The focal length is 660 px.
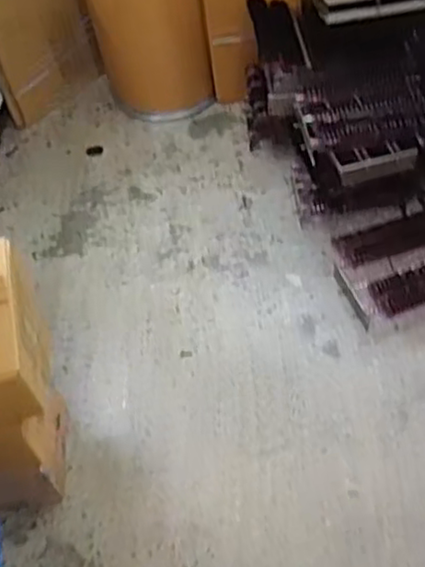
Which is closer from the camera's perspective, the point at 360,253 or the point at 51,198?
the point at 360,253

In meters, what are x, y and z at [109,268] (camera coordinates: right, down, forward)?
(-0.276, -0.033, 1.861)

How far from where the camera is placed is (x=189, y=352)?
1.645 metres

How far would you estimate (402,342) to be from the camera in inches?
61.99

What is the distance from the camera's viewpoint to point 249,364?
1.600 m

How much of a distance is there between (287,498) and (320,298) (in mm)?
554

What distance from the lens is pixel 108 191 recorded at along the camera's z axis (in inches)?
81.09

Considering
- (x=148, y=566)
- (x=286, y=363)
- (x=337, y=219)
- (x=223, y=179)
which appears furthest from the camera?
(x=223, y=179)

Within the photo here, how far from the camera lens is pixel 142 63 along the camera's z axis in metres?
2.230

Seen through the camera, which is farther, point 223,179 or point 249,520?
point 223,179

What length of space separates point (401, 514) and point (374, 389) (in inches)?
12.40

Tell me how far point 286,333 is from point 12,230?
2.820 feet

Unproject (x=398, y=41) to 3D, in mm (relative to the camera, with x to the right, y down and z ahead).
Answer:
(511, -645, 1856)

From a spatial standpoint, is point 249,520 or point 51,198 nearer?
point 249,520

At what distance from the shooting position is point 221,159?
2076mm

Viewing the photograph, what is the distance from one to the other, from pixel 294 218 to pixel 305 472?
0.778m

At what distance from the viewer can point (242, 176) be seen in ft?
6.681

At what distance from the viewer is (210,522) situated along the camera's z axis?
1.351m

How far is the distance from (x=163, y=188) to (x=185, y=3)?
21.44 inches

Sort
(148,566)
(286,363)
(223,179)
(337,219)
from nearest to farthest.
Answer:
(148,566) < (286,363) < (337,219) < (223,179)

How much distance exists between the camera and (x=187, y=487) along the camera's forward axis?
1407 mm

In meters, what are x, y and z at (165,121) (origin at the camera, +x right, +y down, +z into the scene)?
(-0.143, -0.510, 2.259)

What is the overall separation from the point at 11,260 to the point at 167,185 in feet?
2.884
